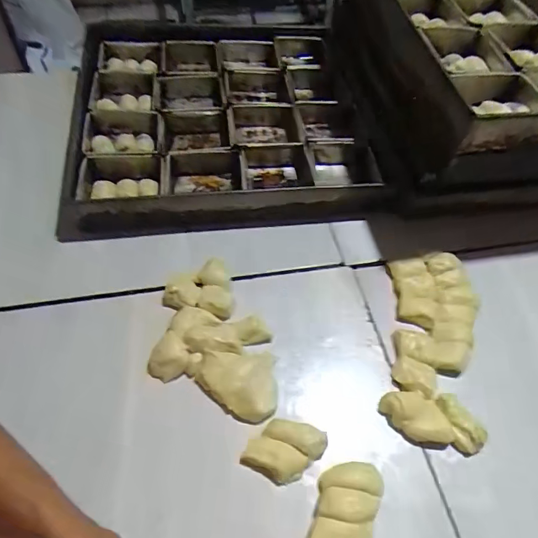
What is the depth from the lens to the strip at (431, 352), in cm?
51.6
